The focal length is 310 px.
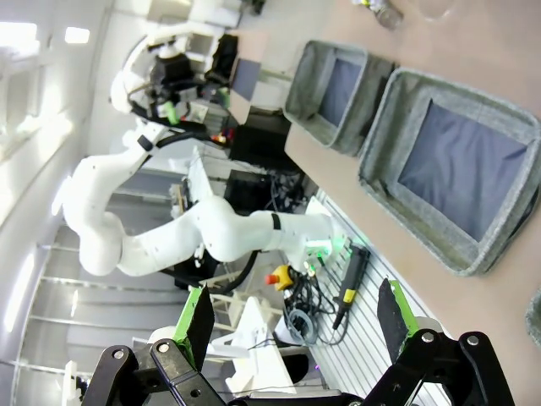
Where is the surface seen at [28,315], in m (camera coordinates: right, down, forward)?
(-2.494, 1.068, 2.402)

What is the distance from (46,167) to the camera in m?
3.114

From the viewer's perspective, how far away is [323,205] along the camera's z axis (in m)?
1.001

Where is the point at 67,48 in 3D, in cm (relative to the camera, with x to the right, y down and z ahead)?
(-251.7, -204.3, 291.0)

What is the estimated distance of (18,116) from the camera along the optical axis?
2086 millimetres

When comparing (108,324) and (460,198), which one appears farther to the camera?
(108,324)

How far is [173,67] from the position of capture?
492mm

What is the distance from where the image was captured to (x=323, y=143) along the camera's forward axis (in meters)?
0.633

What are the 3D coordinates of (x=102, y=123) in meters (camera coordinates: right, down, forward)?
(-3.083, -1.656, 5.052)

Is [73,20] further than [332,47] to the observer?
Yes

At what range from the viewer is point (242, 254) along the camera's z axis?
2.728ft

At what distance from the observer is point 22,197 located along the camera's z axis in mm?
2481

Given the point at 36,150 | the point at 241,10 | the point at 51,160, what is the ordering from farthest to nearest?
the point at 241,10 > the point at 51,160 > the point at 36,150

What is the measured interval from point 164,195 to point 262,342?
4.775 m

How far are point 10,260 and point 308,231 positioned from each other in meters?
2.984

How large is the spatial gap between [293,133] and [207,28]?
17.095 feet

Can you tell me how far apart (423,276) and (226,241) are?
48.5 centimetres

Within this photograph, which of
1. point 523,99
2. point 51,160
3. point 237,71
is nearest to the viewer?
point 523,99

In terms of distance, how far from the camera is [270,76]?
5.973 ft

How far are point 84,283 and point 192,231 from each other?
3.592 meters

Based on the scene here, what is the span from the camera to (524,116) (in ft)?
0.840

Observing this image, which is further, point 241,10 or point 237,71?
point 241,10

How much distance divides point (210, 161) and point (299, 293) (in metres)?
2.262
